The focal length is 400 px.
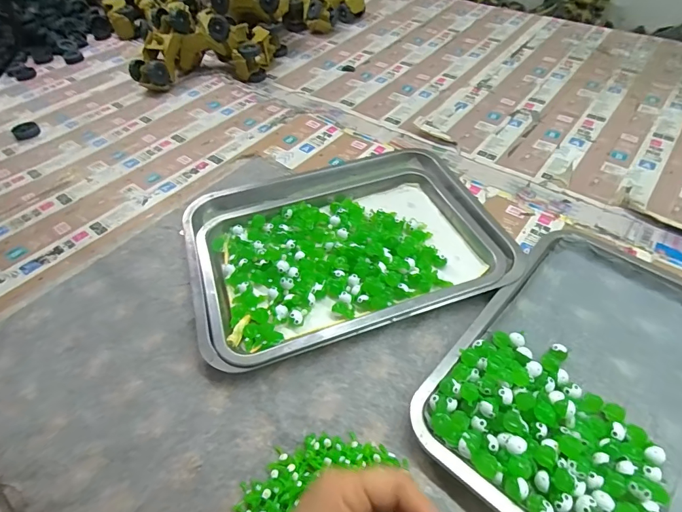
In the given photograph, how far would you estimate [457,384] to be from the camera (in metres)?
0.34

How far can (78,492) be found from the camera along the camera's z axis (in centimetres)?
31.4

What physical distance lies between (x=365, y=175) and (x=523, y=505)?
1.333 ft

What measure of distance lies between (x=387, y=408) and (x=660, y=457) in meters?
0.21

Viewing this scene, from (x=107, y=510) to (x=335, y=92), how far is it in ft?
2.20

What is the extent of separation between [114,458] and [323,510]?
8.49 inches

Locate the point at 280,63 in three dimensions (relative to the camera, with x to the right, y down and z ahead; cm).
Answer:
(-12.3, -39.1, 81.7)

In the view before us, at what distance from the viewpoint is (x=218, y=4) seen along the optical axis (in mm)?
816

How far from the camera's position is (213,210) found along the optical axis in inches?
20.32

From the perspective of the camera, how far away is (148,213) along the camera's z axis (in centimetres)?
53.5

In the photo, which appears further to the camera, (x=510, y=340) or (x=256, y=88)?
(x=256, y=88)

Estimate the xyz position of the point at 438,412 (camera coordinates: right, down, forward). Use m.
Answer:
(0.079, 0.126, 0.323)

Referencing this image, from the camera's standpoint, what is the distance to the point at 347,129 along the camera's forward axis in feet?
2.14

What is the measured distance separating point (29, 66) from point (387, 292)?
0.93m

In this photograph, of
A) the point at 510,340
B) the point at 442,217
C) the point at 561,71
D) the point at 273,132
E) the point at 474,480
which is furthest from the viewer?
the point at 561,71

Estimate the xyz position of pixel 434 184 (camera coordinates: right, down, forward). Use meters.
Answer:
(0.124, -0.094, 0.532)

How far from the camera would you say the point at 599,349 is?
38.2 cm

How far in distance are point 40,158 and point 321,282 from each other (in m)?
0.52

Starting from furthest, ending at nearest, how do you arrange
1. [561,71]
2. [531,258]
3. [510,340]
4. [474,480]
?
1. [561,71]
2. [531,258]
3. [510,340]
4. [474,480]

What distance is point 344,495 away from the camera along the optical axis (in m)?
0.22

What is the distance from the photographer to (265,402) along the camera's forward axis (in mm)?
359

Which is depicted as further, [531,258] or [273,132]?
[273,132]

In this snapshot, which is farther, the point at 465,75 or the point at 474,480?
the point at 465,75
